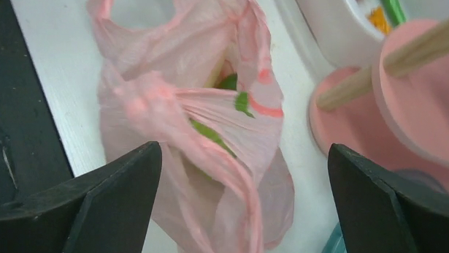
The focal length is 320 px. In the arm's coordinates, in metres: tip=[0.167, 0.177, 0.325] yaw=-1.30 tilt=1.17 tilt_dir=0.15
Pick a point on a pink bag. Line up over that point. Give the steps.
Pink bag: pixel (251, 193)
Where the gripper would land: (222, 162)
Offset right in the image: about 0.020 m
Offset up in the image: about -0.019 m
Image right, in the arm's axes = (cos(yaw), sin(yaw)) = (cos(-1.30), sin(-1.30)) = (0.267, -0.964)
Image up, in the arm's axes = (-sin(yaw), cos(yaw)) = (0.964, 0.267)
Move = offset right * image right + offset up * image up = 0.020 * (0.267, -0.964) + (-0.019) * (0.964, 0.267) = (-0.013, -0.024) m
Target = tip + move = (0.167, 0.177) + (-0.013, -0.024) = (0.154, 0.153) m
Distance to move = sqrt((-0.013)^2 + (-0.024)^2) = 0.027 m
Lined up already (within 0.02 m)? 0.027 >= 0.02, so no
